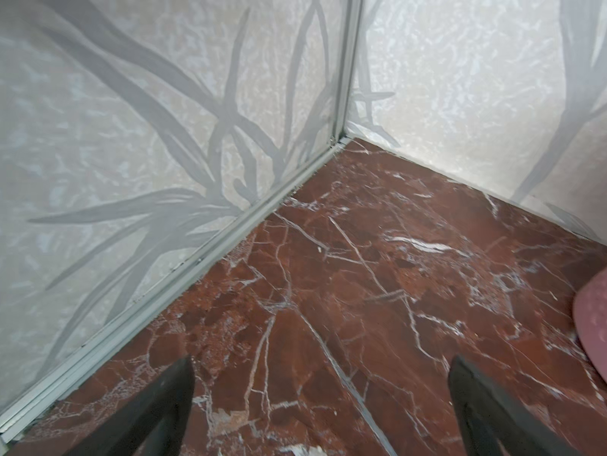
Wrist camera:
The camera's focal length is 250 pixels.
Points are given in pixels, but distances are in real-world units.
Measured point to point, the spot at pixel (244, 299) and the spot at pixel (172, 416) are 23 centimeters apart.
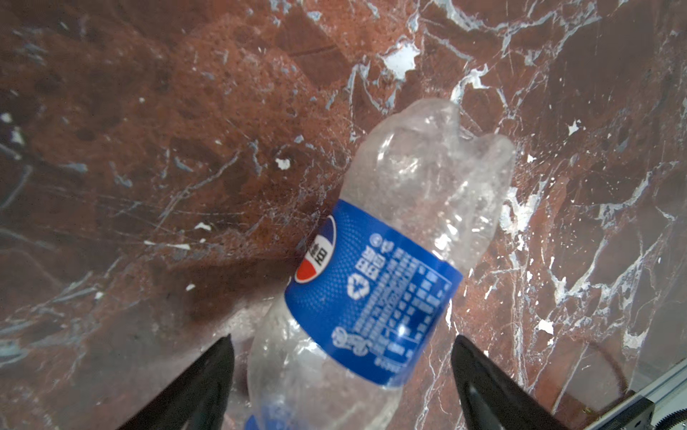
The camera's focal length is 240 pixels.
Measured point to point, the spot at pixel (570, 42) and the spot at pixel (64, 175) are 28 centimeters apart.
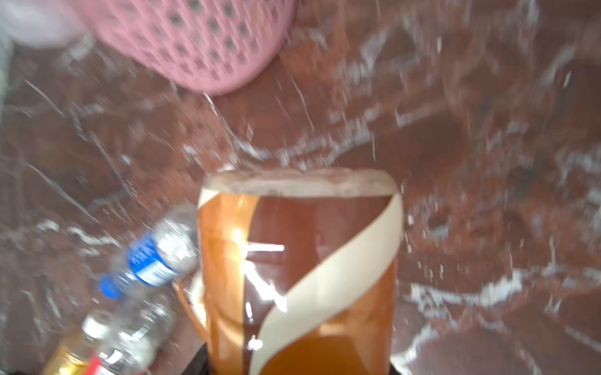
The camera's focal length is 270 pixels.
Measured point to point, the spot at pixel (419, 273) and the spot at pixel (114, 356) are 32 centimeters apart.
